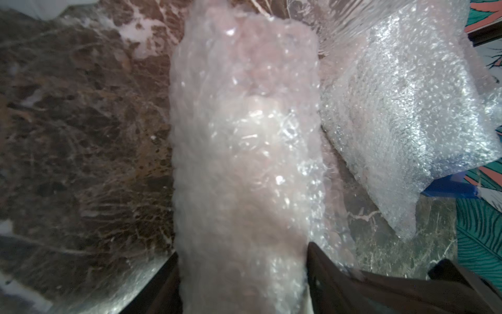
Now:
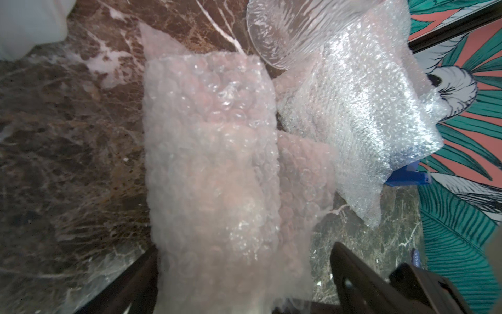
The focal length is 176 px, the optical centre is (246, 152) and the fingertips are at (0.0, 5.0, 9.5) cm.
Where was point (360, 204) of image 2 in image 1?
[394, 212]
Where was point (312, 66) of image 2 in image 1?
[356, 52]
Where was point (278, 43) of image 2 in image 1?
[320, 24]
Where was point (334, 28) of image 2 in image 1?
[393, 4]
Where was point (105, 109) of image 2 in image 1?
[135, 81]
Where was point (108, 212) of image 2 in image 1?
[132, 192]
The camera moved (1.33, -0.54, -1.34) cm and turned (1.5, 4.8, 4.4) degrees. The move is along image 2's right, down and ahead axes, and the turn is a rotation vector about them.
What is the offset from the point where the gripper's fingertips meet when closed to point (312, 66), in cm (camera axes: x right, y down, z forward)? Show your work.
In image 1: (356, 52)
Lens distortion: small
Corrected for the turn = (356, 52) rotated by (-1.5, -4.8, -4.4) degrees = (328, 55)
Shift in x = 328 − 312 = 16 px
Pixels from centre = 328 − 246 = 82 px
Depth = (focal length × move right − pixels from centre × move ahead) ÷ shift = (176 × 1.33 − 82 × (-1.34)) ÷ 16 = (234.08 − (-109.88)) ÷ 16 = 343.96 ÷ 16 = 21.5 cm
Right of the camera ≈ 8.0 cm
Down from the camera ≈ -9.8 cm
From the fingertips = (right, down, depth) − fingertips = (8.0, -9.8, 21.5) − (0.0, 5.0, 9.5) = (8.0, -14.8, 12.0) cm
If I closed now, would that point be between the fingertips? no
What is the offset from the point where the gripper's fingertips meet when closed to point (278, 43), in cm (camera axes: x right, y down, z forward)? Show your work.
In image 1: (320, 24)
Lens distortion: small
Corrected for the turn = (320, 24) rotated by (-1.5, -4.8, -4.4) degrees = (293, 30)
Shift in x = 293 − 278 = 15 px
Pixels from centre = 293 − 246 = 47 px
Depth = (focal length × move right − pixels from centre × move ahead) ÷ shift = (176 × 1.33 − 47 × (-1.34)) ÷ 15 = (234.08 − (-62.98)) ÷ 15 = 297.06 ÷ 15 = 19.8 cm
Right of the camera ≈ 3.6 cm
Down from the camera ≈ -11.5 cm
From the fingertips = (right, down, depth) − fingertips = (3.6, -11.5, 19.8) − (0.0, 5.0, 9.5) = (3.6, -16.5, 10.3) cm
If I closed now, would that point be between the fingertips? no
